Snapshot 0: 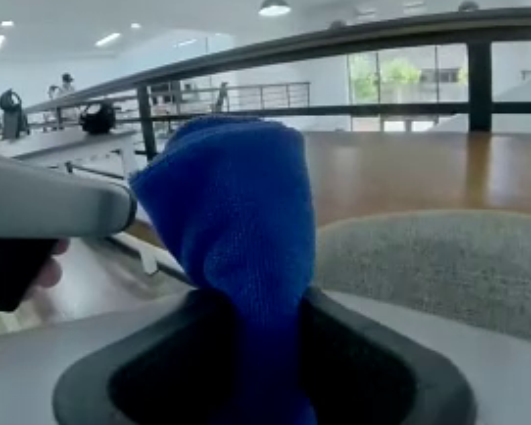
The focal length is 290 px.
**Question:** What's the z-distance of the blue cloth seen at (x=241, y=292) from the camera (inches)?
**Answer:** 3.9

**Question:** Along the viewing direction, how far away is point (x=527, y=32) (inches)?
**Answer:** 18.0

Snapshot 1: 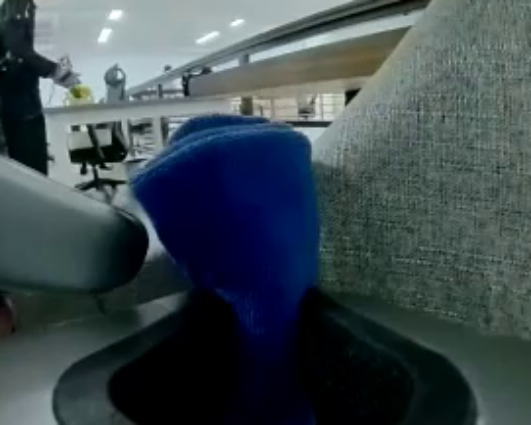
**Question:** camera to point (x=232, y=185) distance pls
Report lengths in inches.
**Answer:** 3.6

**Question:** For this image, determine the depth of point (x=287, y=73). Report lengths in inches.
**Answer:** 8.8

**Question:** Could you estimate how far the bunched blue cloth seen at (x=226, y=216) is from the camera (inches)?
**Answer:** 3.7

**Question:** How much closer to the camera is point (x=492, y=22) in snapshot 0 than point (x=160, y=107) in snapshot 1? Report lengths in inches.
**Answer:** 22.9

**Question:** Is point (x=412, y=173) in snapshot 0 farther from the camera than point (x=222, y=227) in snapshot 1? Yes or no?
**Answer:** yes

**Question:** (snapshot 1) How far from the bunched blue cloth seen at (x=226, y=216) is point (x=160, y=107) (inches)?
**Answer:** 44.3

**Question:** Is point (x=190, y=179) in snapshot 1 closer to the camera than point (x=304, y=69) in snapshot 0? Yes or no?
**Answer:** yes

